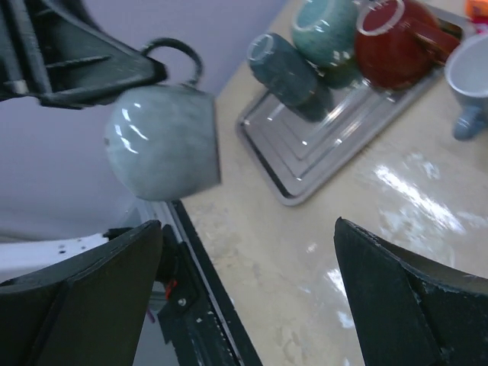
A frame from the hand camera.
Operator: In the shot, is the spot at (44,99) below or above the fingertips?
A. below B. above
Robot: B.
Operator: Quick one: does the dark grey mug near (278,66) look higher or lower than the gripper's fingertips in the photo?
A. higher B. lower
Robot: A.
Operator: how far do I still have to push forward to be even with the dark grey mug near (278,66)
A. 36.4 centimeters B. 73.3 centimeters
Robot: A.
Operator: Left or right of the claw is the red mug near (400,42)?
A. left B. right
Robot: B.
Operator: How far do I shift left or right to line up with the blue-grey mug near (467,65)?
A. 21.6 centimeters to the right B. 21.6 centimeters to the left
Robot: A.
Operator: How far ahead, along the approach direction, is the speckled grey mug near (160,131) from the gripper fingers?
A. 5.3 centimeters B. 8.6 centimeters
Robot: B.
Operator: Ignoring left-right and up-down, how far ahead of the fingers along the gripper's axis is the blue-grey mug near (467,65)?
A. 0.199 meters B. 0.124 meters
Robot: A.
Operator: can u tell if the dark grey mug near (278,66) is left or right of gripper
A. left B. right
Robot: B.
